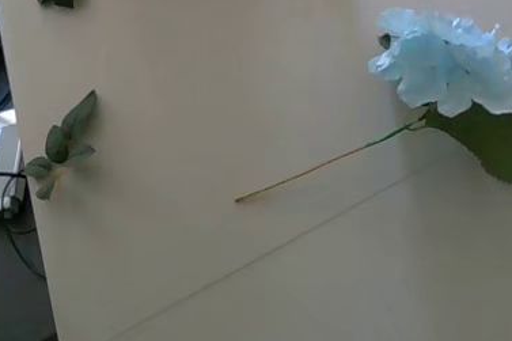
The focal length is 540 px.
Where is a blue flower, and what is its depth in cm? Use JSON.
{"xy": [450, 64], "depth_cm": 43.5}
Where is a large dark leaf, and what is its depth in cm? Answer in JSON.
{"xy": [508, 148], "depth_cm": 46.0}
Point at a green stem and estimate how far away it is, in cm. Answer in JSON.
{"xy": [409, 127], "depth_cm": 50.8}
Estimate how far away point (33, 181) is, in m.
0.60
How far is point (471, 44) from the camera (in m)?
0.43
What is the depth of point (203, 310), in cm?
47.5
